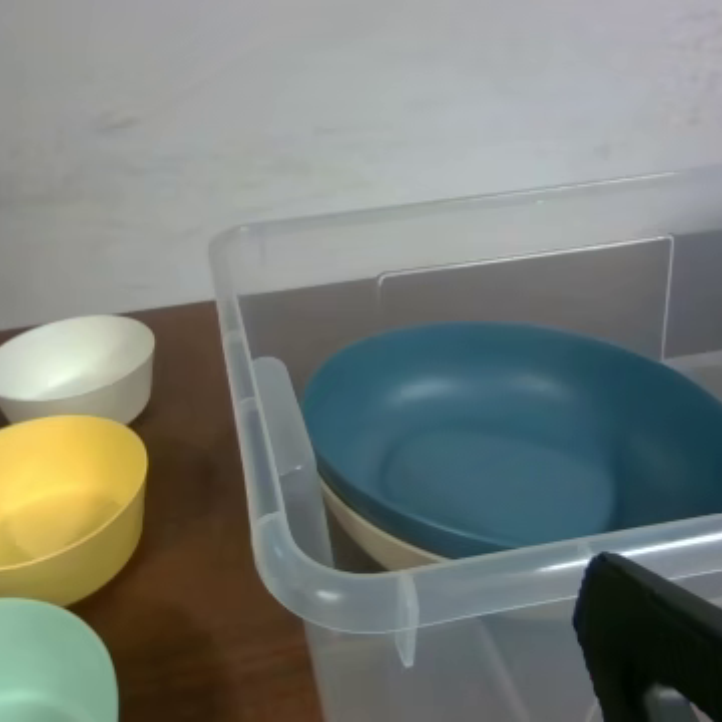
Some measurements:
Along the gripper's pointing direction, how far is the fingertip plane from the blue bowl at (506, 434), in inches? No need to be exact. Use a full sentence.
The along-axis distance from the fingertips to the blue bowl at (506, 434) works out to 9 inches.

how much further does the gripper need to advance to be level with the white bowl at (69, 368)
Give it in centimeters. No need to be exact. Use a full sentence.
In the pointing direction, the distance still to close between the jaws and the white bowl at (69, 368) is 37 centimeters.

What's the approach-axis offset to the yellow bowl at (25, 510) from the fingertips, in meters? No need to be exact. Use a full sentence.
Ignoring sideways offset, the yellow bowl at (25, 510) is ahead of the fingertips along the tool axis by 0.23 meters.

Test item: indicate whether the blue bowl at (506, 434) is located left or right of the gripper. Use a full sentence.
Relative to the end effector, the blue bowl at (506, 434) falls on the right.

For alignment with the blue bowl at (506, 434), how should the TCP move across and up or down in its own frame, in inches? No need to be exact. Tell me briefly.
Shift 5 inches to the right and 5 inches down.

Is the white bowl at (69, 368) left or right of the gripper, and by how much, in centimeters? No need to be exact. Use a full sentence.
Centering the tool tip on the white bowl at (69, 368) calls for a sideways translation of 16 centimeters to the left.

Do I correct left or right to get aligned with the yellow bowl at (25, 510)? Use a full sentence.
For alignment with the yellow bowl at (25, 510), the direction of travel is left.

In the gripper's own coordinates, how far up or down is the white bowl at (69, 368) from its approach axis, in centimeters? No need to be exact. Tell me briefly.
Go 15 centimeters down.

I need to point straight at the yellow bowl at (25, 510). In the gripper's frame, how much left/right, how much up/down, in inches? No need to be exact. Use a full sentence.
The gripper should go 6 inches to the left and 7 inches down.

